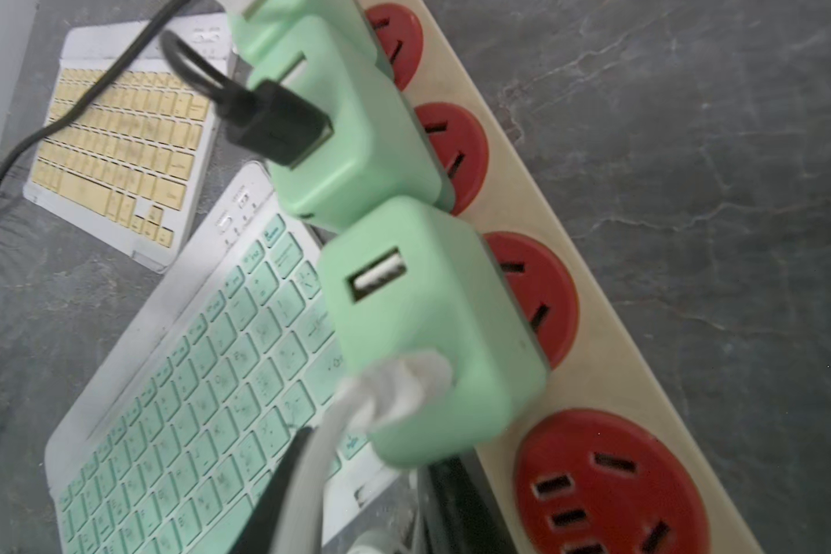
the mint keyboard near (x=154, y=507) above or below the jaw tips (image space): below
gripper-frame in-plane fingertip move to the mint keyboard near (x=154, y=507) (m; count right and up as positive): [-0.11, -0.12]
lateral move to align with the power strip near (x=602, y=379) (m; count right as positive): +0.05
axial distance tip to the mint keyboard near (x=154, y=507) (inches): 2
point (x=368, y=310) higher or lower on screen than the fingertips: higher
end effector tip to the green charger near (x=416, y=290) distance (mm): 51
